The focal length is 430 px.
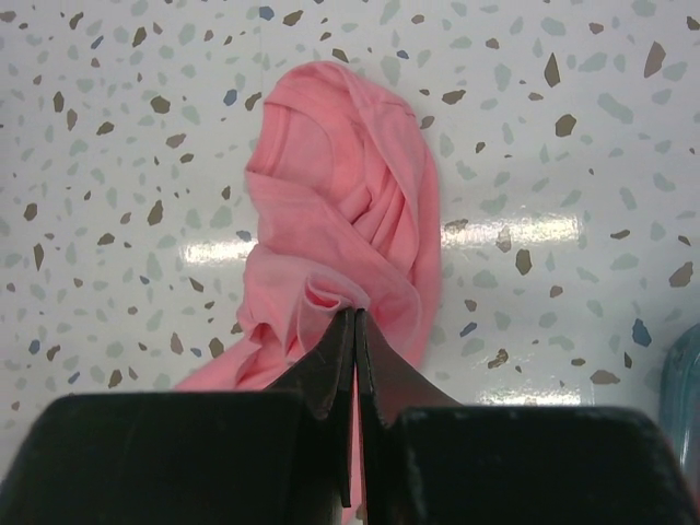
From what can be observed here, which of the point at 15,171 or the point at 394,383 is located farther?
the point at 15,171

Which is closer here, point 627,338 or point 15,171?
point 627,338

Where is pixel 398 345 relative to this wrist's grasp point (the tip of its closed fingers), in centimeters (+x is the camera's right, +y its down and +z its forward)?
(3.3, 4.3, 19.6)

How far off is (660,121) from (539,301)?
0.17m

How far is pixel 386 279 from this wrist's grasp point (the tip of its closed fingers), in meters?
0.19

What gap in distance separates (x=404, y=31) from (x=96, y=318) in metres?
0.39

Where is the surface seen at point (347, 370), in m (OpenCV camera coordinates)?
(-0.003, 0.022, 0.095)

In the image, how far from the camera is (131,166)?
407 millimetres

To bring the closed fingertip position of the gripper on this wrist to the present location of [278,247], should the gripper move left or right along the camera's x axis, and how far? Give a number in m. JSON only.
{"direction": "left", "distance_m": 0.065}

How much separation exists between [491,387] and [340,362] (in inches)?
11.27

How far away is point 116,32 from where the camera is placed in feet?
1.35

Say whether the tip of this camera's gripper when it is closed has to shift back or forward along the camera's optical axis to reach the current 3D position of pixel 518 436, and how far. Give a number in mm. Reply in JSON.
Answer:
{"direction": "back", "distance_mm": 118}

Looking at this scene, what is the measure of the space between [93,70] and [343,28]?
0.25m

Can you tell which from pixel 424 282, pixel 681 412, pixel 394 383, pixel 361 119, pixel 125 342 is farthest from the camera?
pixel 125 342

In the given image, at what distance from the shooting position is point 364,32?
36.8cm

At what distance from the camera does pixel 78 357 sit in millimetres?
416

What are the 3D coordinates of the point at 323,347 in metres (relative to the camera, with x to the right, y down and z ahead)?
(-0.009, 0.019, 0.106)

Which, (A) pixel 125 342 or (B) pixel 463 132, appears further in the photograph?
(A) pixel 125 342

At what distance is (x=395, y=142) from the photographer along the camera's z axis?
33.1 centimetres

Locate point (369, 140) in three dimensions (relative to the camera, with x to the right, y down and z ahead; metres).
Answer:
(0.008, -0.105, 0.351)

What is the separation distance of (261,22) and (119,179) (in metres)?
0.20

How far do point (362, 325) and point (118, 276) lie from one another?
14.37 inches

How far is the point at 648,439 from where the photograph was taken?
32 millimetres

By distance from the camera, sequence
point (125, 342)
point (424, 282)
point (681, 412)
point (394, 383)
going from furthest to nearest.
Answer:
point (125, 342), point (424, 282), point (681, 412), point (394, 383)

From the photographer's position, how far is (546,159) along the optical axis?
0.34 metres

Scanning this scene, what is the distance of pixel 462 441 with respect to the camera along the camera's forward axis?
0.03m

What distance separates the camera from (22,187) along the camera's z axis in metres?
0.43
